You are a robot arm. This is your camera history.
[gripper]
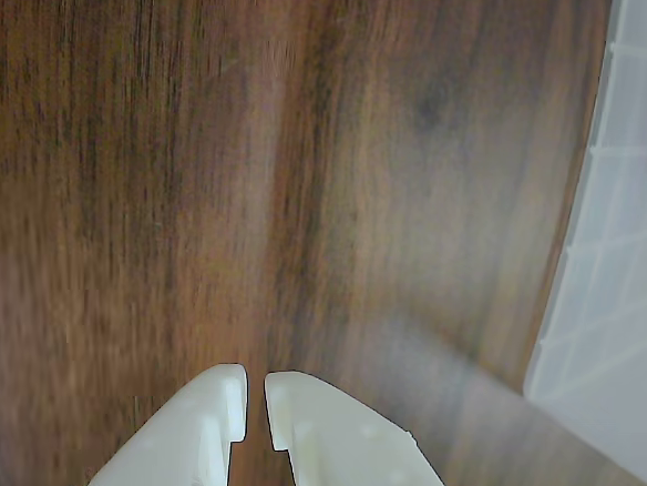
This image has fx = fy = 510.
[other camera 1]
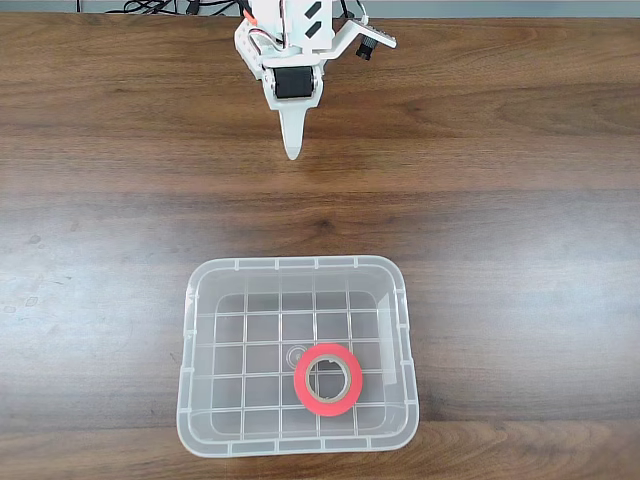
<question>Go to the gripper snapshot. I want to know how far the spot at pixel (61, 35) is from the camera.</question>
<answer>10.5 cm</answer>
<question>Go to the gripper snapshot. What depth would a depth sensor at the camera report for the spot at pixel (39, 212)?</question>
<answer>11.8 cm</answer>
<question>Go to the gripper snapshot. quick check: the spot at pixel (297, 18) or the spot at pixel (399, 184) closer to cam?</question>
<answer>the spot at pixel (297, 18)</answer>
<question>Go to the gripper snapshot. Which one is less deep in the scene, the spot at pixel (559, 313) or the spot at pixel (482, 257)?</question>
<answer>the spot at pixel (482, 257)</answer>
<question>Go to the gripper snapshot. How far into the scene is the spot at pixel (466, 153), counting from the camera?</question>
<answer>18.2 cm</answer>
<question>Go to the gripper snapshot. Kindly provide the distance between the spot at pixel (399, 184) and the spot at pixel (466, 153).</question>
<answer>3.3 cm</answer>
